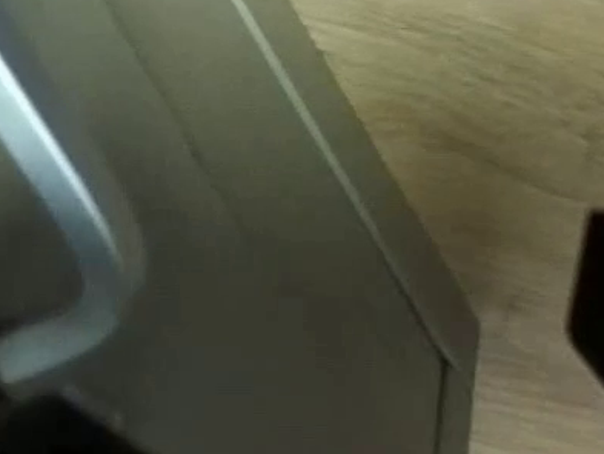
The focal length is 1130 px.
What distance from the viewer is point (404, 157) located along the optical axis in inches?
15.62

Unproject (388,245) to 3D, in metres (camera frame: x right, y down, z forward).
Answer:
(0.025, 0.005, 0.369)

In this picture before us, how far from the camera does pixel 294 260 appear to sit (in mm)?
303

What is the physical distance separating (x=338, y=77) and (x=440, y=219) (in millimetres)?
60

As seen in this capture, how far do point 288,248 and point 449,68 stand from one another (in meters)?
0.107

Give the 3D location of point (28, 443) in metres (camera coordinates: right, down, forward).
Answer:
(-0.022, 0.018, 0.092)

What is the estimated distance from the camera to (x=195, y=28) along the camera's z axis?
0.300 metres

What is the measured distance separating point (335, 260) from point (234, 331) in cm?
7.5

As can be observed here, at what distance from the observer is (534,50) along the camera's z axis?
371mm

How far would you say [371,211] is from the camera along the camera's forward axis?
36.6cm

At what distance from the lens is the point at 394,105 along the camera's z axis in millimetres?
388

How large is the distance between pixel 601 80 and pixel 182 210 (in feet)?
0.559

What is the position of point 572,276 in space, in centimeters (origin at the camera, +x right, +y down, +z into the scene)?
(8.6, 1.5, 40.5)

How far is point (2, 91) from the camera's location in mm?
154

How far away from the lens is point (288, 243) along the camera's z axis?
302 millimetres

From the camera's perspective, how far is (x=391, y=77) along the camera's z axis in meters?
0.384
